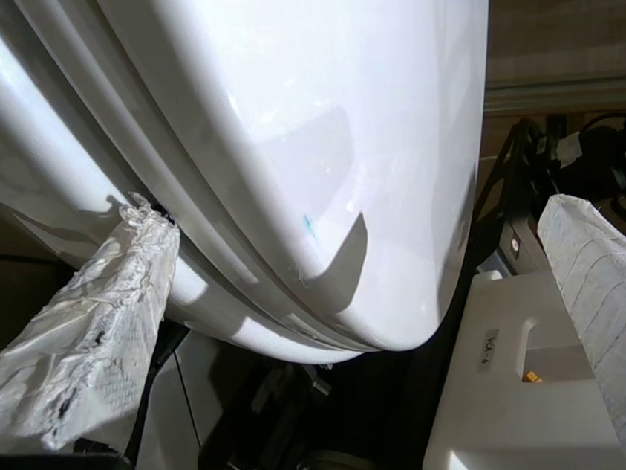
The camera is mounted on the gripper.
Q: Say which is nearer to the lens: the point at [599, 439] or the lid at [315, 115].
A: The lid at [315, 115]
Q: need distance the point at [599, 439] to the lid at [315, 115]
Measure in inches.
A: 9.9 in
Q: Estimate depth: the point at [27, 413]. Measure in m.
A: 0.075 m
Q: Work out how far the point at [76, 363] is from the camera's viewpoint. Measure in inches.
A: 3.3 in
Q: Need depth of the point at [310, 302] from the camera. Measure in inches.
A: 6.5 in
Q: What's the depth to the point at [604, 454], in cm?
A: 26.4 cm
